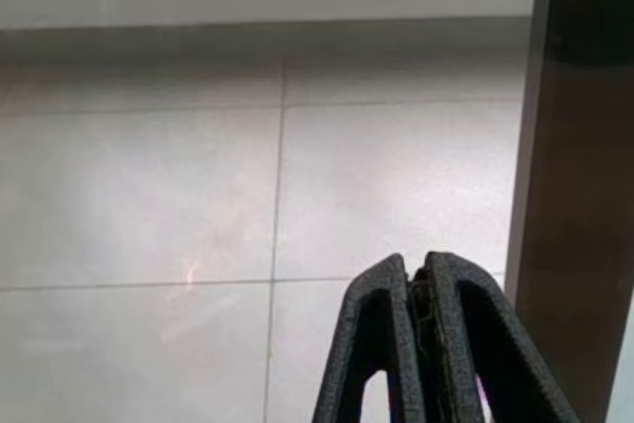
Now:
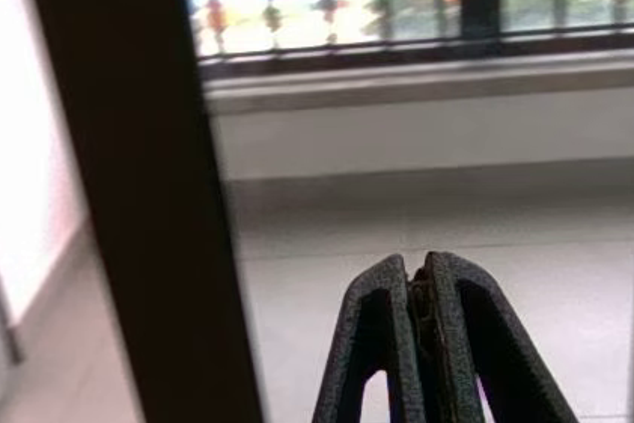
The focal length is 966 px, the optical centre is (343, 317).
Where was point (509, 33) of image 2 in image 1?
out of view
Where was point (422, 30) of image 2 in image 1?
out of view
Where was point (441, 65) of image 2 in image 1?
out of view
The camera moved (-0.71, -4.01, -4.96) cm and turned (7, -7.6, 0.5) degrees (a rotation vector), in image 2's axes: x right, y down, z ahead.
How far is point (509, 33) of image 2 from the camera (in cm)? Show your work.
In image 1: out of view, so can't triangulate
Depth by eye ≈ 208.6 cm
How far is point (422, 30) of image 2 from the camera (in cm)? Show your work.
In image 1: out of view, so can't triangulate
Depth by eye ≈ 216.1 cm
